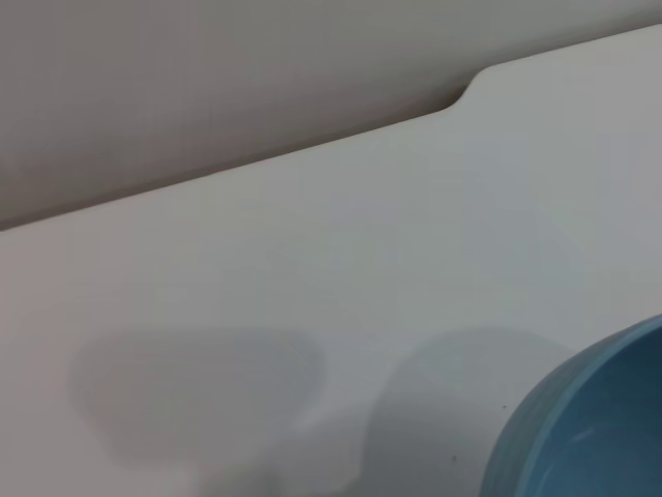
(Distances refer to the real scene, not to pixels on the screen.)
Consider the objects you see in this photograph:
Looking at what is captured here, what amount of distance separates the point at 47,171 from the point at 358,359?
0.628ft

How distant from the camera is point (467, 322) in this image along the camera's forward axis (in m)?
0.315

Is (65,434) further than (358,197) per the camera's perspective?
No

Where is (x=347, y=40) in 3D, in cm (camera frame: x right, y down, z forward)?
(1.3, -12.0, 36.1)

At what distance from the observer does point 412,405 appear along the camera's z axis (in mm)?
285

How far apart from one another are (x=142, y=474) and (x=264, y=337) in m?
0.078

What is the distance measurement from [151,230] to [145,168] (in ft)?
0.217

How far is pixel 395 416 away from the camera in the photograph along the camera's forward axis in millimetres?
280

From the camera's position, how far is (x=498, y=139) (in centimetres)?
39.8

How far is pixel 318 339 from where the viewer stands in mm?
296

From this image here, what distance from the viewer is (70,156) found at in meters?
0.335

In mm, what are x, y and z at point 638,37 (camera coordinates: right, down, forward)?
(242, -165, 490)

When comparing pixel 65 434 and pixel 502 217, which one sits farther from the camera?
pixel 502 217

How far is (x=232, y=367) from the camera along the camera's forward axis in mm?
281

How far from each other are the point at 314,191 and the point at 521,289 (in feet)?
0.401

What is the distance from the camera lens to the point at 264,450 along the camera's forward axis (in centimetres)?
26.2

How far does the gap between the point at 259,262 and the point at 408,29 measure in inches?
6.81

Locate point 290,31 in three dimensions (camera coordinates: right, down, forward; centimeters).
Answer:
(-1.8, -11.6, 33.4)

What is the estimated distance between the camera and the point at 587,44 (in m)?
0.475

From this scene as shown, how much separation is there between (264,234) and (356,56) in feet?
0.421
